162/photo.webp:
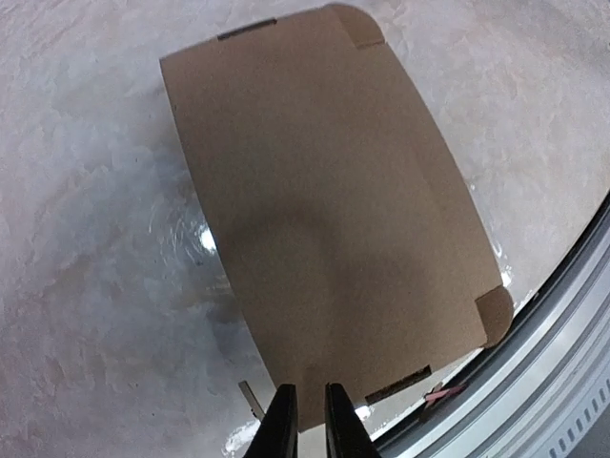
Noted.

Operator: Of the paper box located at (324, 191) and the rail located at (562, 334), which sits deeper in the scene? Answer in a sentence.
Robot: The rail sits farther back.
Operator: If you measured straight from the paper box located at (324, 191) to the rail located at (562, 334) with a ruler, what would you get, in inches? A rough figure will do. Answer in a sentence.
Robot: It's about 8 inches.
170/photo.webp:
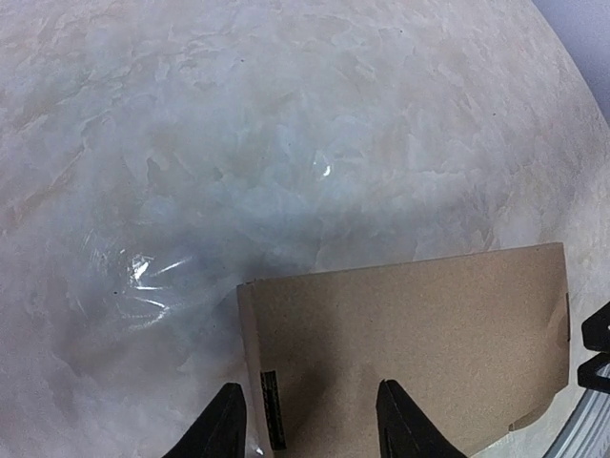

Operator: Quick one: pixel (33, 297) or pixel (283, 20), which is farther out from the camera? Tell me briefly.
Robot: Pixel (283, 20).
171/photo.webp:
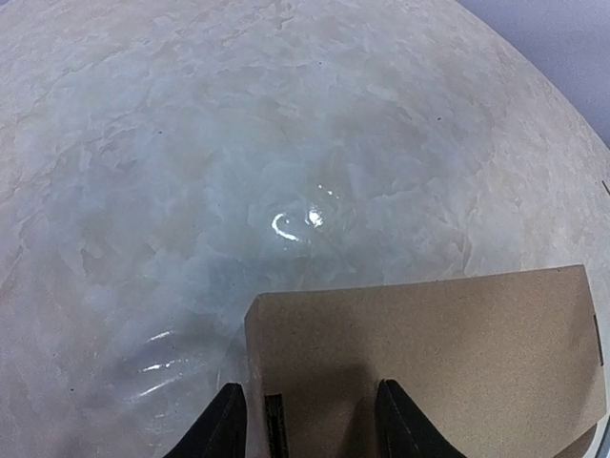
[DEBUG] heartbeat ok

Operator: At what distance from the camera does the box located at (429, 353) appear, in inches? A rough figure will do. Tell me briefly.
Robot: Maybe 4 inches.
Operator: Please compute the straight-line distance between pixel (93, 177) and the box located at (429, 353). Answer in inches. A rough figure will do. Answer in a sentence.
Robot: That's roughly 7 inches.
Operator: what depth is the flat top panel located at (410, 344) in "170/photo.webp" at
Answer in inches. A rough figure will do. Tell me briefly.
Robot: Roughly 5 inches from the viewpoint.
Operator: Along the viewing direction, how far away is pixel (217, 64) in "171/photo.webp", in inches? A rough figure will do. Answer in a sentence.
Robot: It's 8 inches away.
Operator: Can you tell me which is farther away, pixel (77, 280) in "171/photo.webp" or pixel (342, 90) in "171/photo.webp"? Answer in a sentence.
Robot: Pixel (342, 90) in "171/photo.webp" is further away.
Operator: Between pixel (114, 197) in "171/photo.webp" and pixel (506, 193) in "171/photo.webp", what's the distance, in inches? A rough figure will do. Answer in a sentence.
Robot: They're about 10 inches apart.
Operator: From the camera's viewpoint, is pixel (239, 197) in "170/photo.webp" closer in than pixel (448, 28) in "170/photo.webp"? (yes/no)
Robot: yes
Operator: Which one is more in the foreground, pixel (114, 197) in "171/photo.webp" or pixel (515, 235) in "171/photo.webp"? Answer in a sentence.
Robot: Pretty sure it's pixel (114, 197) in "171/photo.webp".
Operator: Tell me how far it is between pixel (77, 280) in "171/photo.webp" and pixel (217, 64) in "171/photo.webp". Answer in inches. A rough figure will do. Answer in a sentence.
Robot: It comes to 6 inches.
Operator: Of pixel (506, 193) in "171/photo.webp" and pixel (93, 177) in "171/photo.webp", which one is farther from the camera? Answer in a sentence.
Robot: Pixel (506, 193) in "171/photo.webp" is deeper.
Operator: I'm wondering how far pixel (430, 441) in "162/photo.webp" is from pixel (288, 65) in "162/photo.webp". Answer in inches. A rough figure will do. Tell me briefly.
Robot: Somewhere around 9 inches.
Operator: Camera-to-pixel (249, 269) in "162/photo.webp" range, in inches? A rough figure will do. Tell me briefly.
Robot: Roughly 5 inches from the viewpoint.
